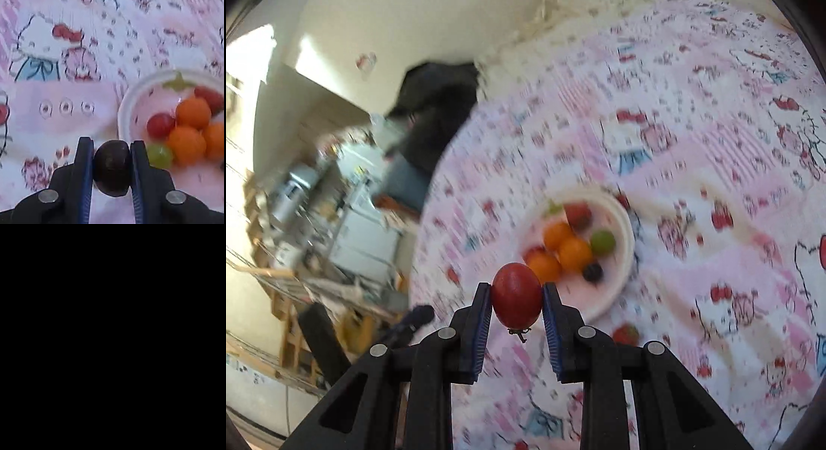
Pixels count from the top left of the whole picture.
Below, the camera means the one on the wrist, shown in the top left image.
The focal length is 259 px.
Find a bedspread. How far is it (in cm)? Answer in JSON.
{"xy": [46, 73], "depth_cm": 28.7}
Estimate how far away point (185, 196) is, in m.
0.08
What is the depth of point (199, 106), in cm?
28.5
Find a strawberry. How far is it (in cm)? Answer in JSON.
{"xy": [212, 98], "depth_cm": 30.7}
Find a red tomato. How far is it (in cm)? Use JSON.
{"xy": [160, 125], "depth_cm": 27.1}
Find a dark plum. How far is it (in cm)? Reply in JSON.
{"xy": [112, 168], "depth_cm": 10.5}
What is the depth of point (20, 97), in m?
0.26
